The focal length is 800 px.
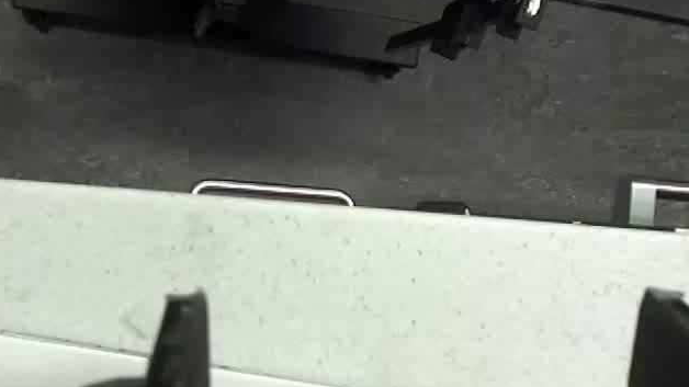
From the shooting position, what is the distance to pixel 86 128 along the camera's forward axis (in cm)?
118.7

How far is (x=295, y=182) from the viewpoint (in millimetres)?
1278

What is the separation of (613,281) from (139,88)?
91.5cm

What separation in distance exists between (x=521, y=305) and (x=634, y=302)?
0.214ft

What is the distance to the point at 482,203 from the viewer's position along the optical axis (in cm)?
136.7

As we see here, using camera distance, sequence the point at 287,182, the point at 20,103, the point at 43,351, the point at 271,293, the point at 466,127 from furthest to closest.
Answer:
the point at 466,127 > the point at 287,182 > the point at 20,103 > the point at 271,293 > the point at 43,351

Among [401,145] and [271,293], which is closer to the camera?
[271,293]

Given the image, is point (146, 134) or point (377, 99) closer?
point (146, 134)

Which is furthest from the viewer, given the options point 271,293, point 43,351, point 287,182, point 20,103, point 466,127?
point 466,127

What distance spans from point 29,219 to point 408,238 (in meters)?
0.187

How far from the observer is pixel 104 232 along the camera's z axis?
0.376 m

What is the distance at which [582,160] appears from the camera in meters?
1.418

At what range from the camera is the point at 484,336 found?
0.425m

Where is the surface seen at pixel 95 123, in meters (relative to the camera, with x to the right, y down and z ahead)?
(-0.376, -0.107, 1.191)

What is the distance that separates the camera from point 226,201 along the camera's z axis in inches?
15.37

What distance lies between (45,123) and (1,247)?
86.3 cm

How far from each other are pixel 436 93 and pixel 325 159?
0.216 metres

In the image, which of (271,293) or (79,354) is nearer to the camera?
(79,354)

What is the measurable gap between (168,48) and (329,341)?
0.912 m

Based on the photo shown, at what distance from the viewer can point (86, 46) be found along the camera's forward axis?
118.9 cm

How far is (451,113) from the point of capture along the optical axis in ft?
4.438

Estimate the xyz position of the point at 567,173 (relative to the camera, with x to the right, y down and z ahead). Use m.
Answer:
(0.373, -0.032, 1.410)

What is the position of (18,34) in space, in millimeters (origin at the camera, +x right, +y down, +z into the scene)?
(-484, -236, 1161)
